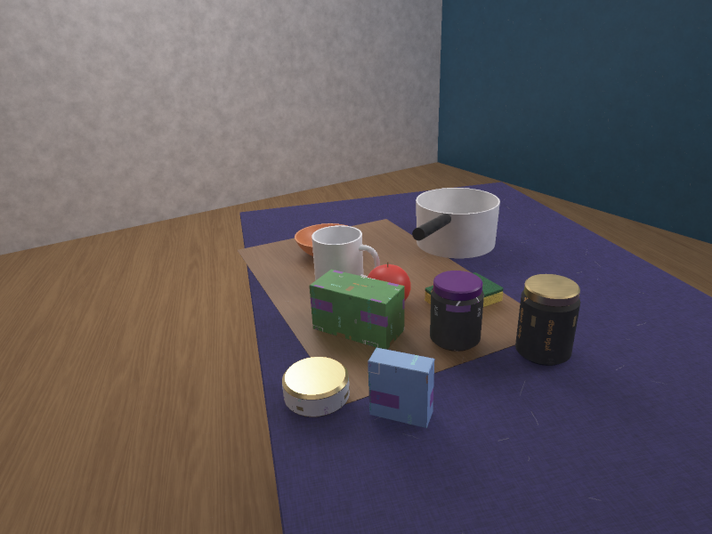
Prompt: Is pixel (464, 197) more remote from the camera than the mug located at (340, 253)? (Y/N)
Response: Y

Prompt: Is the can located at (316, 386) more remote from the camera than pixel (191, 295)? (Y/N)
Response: N

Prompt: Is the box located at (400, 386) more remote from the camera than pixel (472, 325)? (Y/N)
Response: N

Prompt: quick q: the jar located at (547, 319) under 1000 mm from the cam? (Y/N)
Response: Y

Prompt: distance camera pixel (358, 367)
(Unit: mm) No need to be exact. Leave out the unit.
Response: 723

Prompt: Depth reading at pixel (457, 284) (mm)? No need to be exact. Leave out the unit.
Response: 722

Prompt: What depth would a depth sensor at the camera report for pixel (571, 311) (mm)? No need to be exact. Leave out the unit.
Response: 669

